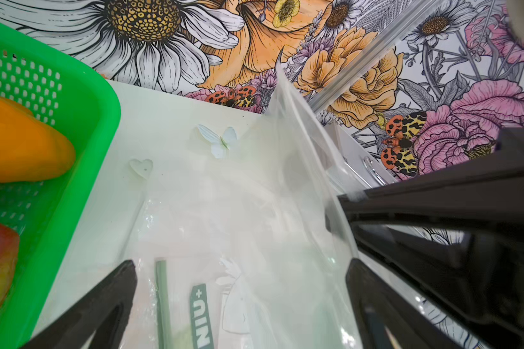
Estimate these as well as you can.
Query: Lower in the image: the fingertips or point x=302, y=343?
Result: point x=302, y=343
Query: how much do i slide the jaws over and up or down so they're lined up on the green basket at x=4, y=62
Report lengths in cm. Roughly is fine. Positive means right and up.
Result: (-24, +6)
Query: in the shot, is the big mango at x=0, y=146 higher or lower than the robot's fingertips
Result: higher
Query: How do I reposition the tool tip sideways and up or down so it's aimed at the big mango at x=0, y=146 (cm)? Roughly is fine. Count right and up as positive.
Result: (-18, +2)
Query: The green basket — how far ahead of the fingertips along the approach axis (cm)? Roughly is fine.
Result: 17
